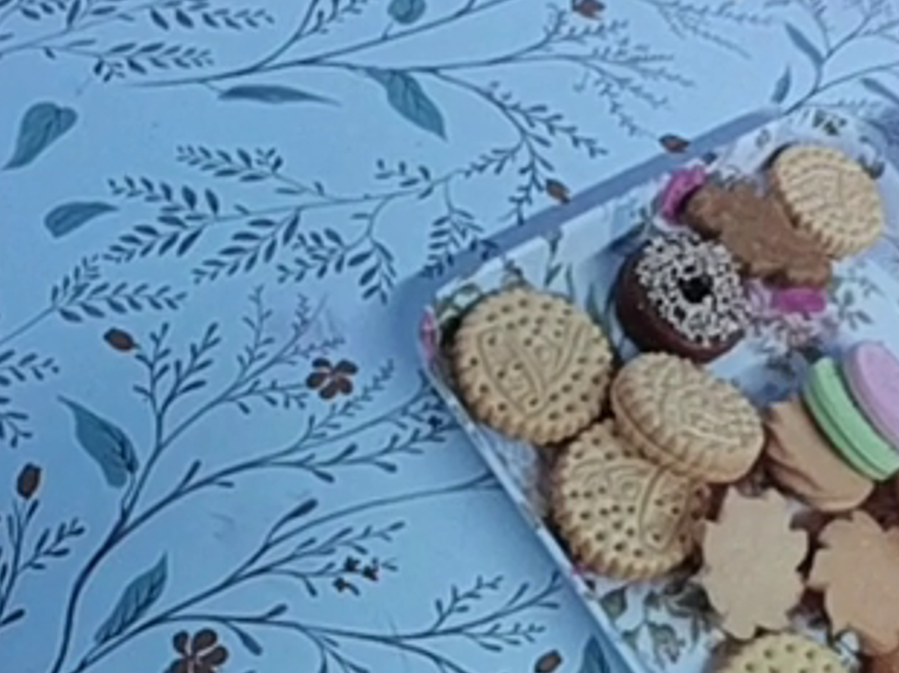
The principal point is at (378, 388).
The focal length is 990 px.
Query: What are the coordinates, in m, of the golden cookie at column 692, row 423 in a camera-centered frame with axes x right, y down, z forward?
Result: (0.087, 0.010, 0.266)
